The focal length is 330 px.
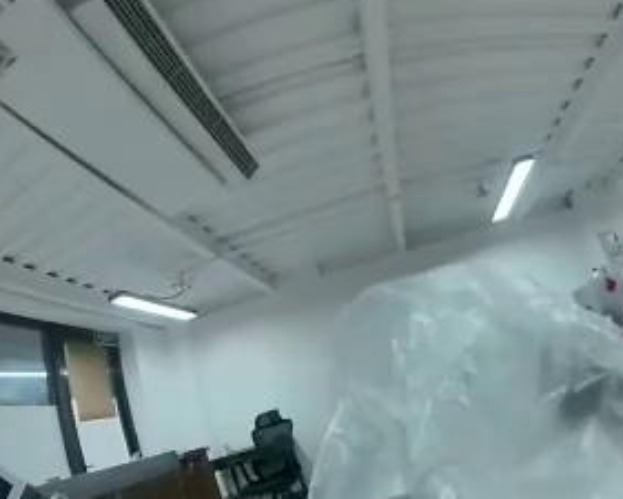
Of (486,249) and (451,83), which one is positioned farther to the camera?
(486,249)

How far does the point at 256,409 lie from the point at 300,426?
65.0 centimetres

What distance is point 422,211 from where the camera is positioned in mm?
3781

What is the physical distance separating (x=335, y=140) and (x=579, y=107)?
1.99 m

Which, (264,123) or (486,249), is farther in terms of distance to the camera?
(486,249)

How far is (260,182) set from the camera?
113.37 inches

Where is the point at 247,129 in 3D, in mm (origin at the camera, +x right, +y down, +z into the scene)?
(-442, -784, 2347)

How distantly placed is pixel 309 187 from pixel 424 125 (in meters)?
1.10

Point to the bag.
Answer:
(488, 393)

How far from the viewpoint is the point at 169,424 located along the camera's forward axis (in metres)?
4.03

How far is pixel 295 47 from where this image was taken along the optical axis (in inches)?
72.75

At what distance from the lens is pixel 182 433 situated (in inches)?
164.87

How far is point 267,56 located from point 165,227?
1547 mm

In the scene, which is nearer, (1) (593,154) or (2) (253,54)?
(2) (253,54)

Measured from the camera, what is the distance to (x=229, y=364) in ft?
14.82

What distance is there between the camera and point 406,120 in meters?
2.46

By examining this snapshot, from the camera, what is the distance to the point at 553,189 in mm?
3643

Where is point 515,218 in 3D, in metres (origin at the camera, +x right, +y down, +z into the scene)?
(2.594, -0.528, 3.877)
